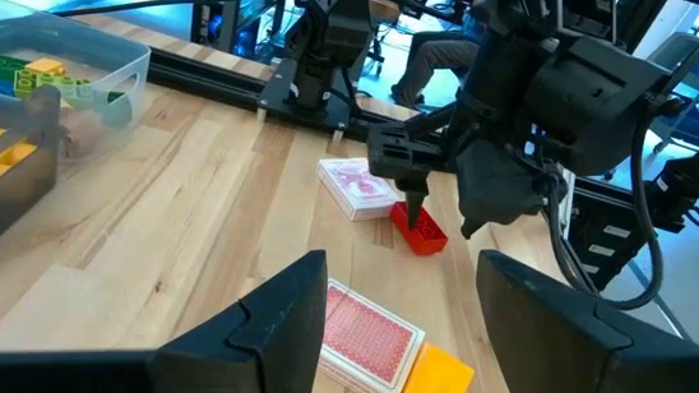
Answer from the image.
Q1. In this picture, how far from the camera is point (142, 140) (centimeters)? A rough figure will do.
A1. 45cm

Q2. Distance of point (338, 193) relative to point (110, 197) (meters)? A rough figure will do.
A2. 0.22m

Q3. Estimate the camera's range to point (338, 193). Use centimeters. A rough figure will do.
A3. 46cm

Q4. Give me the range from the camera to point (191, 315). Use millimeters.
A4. 300mm

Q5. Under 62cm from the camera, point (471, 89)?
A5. yep

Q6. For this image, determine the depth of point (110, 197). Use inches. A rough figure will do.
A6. 15in

